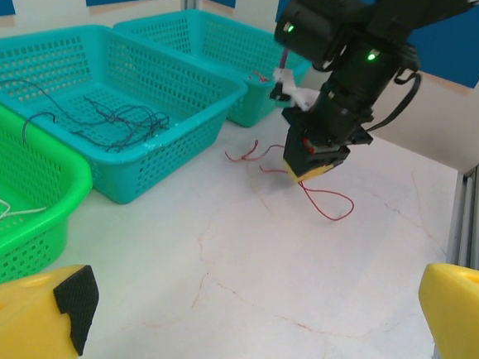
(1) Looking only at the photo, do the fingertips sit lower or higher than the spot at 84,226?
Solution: lower
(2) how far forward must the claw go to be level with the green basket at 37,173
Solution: 23.0 cm
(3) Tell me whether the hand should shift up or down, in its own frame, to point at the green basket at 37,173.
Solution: down
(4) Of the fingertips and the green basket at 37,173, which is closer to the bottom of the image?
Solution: the fingertips
